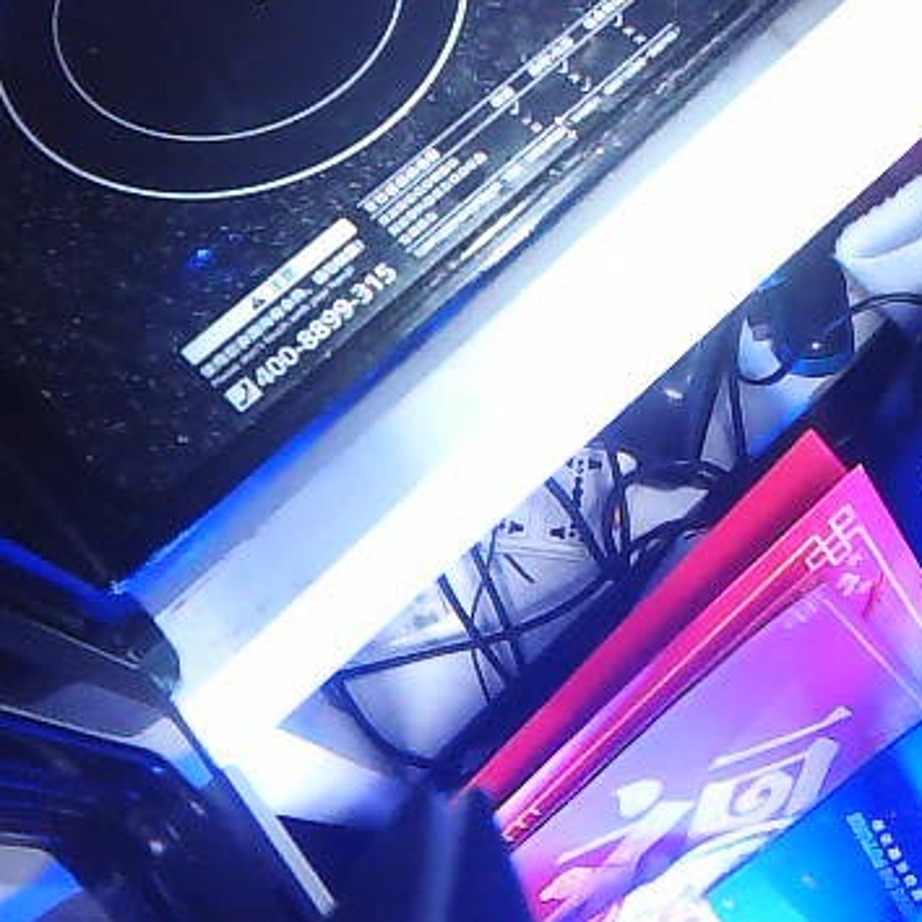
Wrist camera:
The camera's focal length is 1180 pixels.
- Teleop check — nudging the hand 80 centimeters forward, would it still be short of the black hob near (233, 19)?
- No.
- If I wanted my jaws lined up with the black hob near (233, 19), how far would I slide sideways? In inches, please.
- 4.1 inches to the left.
